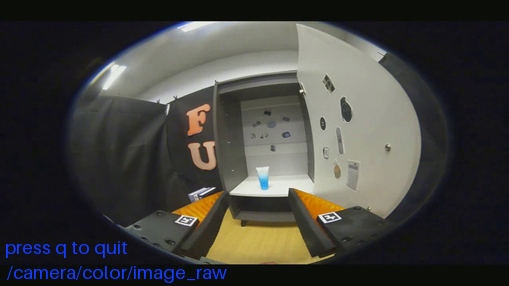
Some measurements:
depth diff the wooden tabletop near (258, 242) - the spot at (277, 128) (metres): -0.284
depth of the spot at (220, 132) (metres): 0.570
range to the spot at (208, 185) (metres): 1.083
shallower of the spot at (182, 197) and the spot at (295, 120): spot at (295, 120)
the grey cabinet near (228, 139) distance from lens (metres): 0.628
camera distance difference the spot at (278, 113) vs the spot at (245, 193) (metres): 0.186
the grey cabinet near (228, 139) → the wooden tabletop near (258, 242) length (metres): 0.609
